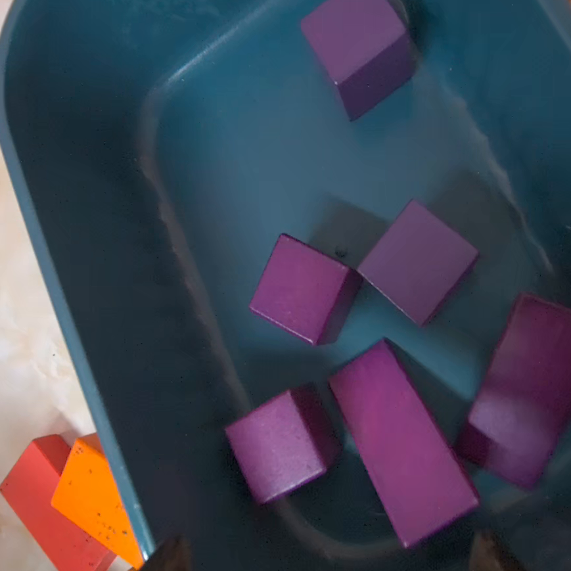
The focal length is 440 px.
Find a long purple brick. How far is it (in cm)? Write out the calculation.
Location: (552, 348)
Edges: (498, 474), (567, 308)
Size in the image = sqrt((567 - 498)**2 + (474 - 308)**2) = 180 px
Real size ~ 5.7 cm
Depth = focal length * real size / size in the image = 440 * 5.7 / 180 = 13.9 cm
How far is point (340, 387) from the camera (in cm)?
17.1
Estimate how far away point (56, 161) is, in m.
0.16
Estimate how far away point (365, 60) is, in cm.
15.7
